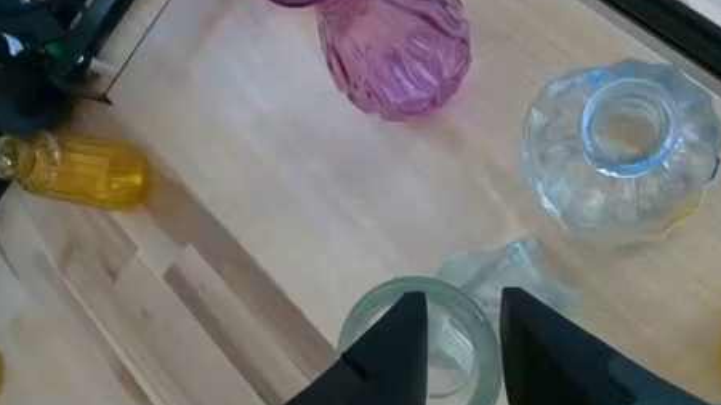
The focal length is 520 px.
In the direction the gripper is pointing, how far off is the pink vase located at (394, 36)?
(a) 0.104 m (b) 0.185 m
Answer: (a) 0.104 m
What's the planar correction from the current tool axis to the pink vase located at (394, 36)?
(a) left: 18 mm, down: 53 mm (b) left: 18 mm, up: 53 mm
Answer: (b) left: 18 mm, up: 53 mm
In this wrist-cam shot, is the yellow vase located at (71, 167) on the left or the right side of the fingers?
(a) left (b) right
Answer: (a) left
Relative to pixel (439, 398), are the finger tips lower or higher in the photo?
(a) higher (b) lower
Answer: (a) higher
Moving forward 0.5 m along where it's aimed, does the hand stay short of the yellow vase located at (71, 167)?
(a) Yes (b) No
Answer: (b) No
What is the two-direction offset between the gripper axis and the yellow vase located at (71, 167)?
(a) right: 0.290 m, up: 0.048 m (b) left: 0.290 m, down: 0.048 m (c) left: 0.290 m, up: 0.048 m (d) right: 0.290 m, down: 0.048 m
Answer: (b) left: 0.290 m, down: 0.048 m
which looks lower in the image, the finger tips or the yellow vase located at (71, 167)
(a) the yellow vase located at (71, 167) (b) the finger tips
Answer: (b) the finger tips
